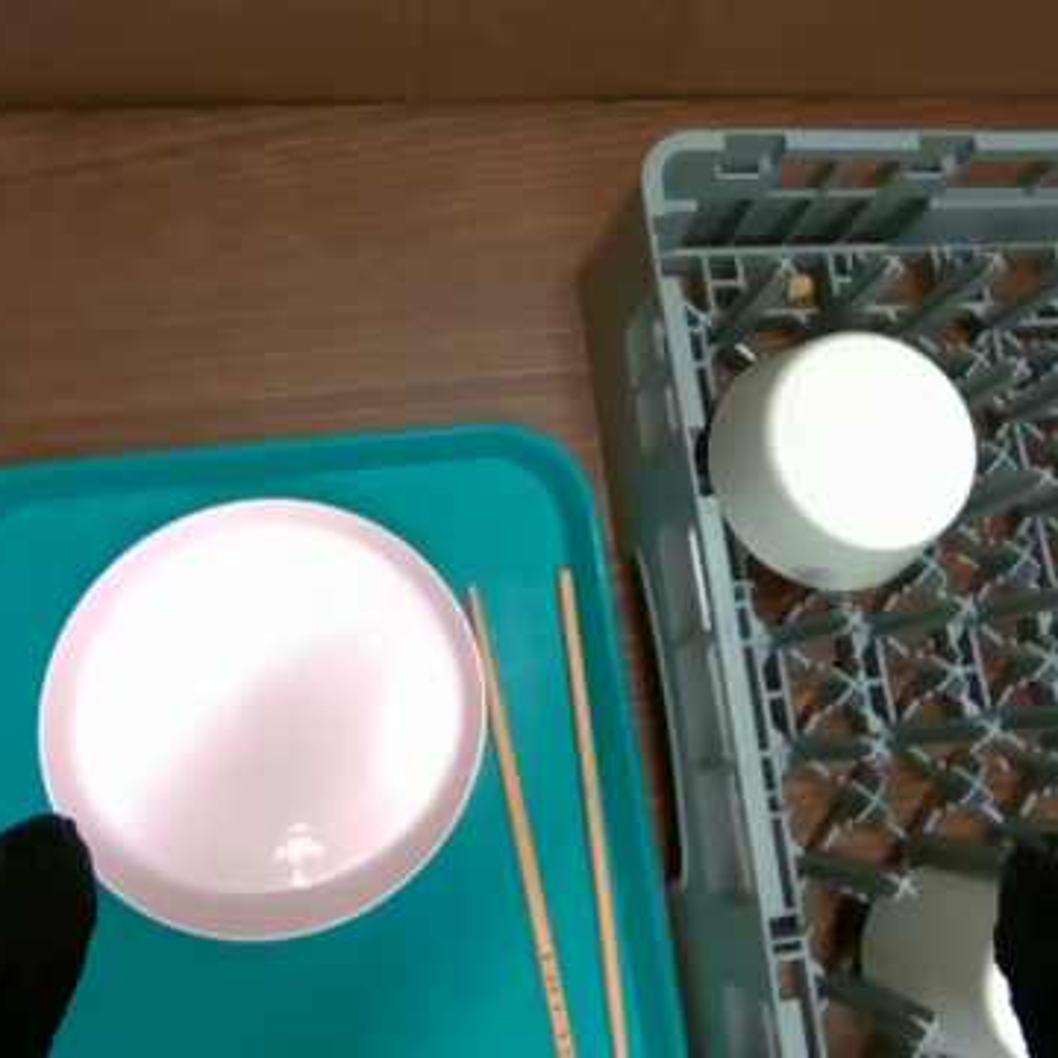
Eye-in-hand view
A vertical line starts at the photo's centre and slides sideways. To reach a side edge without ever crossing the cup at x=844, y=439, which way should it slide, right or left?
Left.
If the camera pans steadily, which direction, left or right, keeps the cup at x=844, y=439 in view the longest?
Right.
